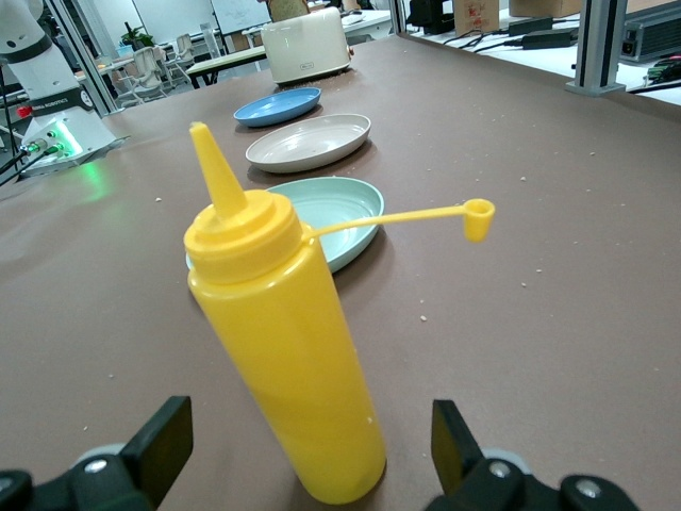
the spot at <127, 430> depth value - 26.6 cm.
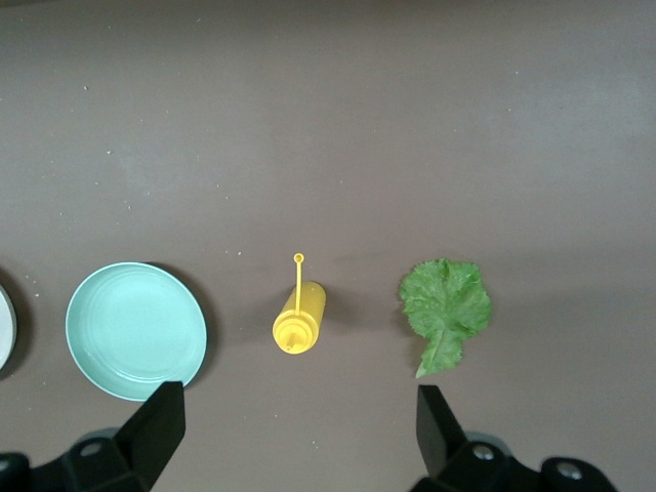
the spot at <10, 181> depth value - 54.7 cm.
